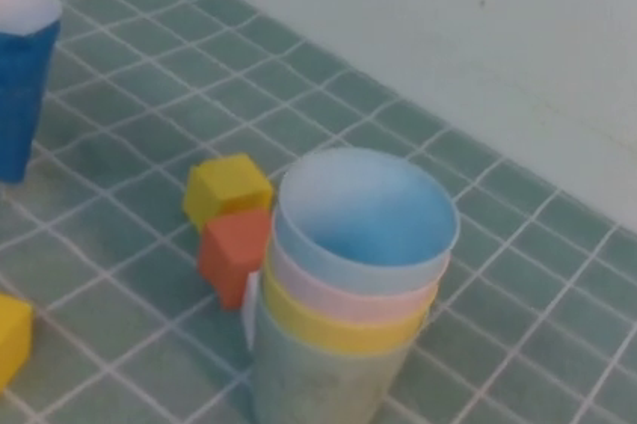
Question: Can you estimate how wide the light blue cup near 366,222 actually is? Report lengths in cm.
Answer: About 7.3 cm

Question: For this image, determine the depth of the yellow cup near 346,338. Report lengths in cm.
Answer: About 37.4 cm

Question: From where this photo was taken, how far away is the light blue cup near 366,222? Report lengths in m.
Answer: About 0.403 m

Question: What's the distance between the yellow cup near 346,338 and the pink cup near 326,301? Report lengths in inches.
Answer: About 0.9 in

